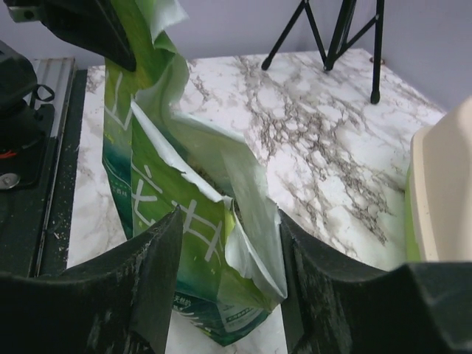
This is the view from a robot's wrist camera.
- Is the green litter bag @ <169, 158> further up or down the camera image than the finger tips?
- up
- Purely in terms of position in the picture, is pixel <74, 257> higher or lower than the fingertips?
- lower
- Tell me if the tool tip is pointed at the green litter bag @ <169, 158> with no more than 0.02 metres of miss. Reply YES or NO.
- NO
